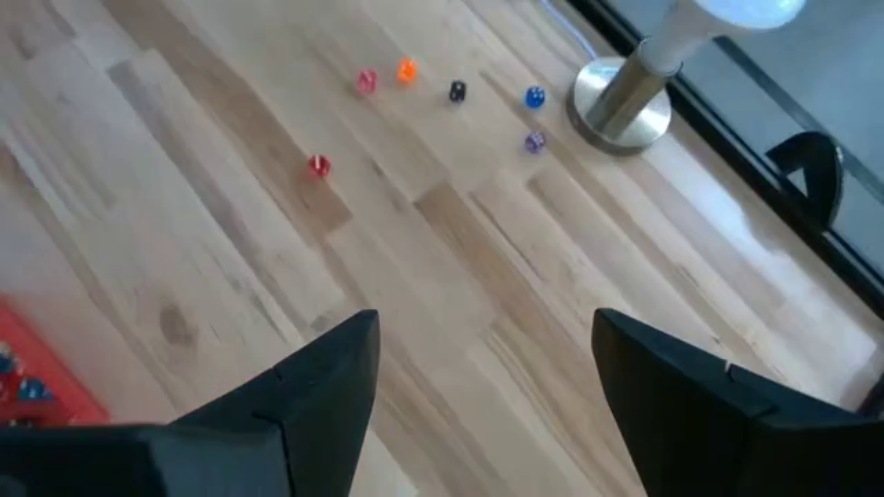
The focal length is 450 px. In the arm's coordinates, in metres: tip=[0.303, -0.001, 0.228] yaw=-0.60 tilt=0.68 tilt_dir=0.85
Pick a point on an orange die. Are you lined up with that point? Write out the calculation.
Orange die: at (406, 75)
Where the gripper would land if it went straight down: (434, 371)
Offset right in the picture ≈ -0.030 m
Offset up in the picture ≈ 0.263 m
Picture right, in the arm's axes = (cos(yaw), sin(yaw)) = (cos(-0.60), sin(-0.60)) = (0.825, -0.565)
Picture up, in the arm's axes = (-sin(yaw), cos(yaw)) = (0.565, 0.825)
Move = offset right × picture right + offset up × picture up = -0.030 × (0.825, -0.565) + 0.263 × (0.565, 0.825) = (0.124, 0.234) m
Target = tip + move = (0.303, -0.001) + (0.124, 0.234) = (0.427, 0.233) m
Length of the move = √(0.124² + 0.234²) = 0.265 m
Lined up (within 0.02 m)? 0.265 ≥ 0.02, so no
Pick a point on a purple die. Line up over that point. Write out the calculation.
Purple die: at (535, 140)
Where the gripper would land if it went straight down: (434, 371)
Offset right in the picture ≈ 0.088 m
Offset up in the picture ≈ 0.203 m
Picture right, in the arm's axes = (cos(yaw), sin(yaw)) = (cos(-0.60), sin(-0.60)) = (0.825, -0.565)
Picture up, in the arm's axes = (-sin(yaw), cos(yaw)) = (0.565, 0.825)
Move = offset right × picture right + offset up × picture up = 0.088 × (0.825, -0.565) + 0.203 × (0.565, 0.825) = (0.187, 0.118) m
Target = tip + move = (0.303, -0.001) + (0.187, 0.118) = (0.490, 0.117) m
Length of the move = √(0.187² + 0.118²) = 0.221 m
Lined up before the move (within 0.02 m)? 0.221 ≥ 0.02, so no
